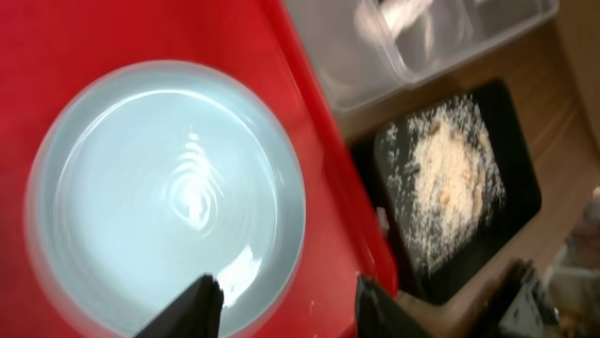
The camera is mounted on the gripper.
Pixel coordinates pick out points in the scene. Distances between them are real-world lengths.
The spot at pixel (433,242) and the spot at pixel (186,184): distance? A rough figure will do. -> 0.28 m
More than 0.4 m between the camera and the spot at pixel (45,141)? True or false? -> False
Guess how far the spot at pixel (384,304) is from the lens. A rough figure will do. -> 0.07 m
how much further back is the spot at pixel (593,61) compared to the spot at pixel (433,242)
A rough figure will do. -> 0.26 m
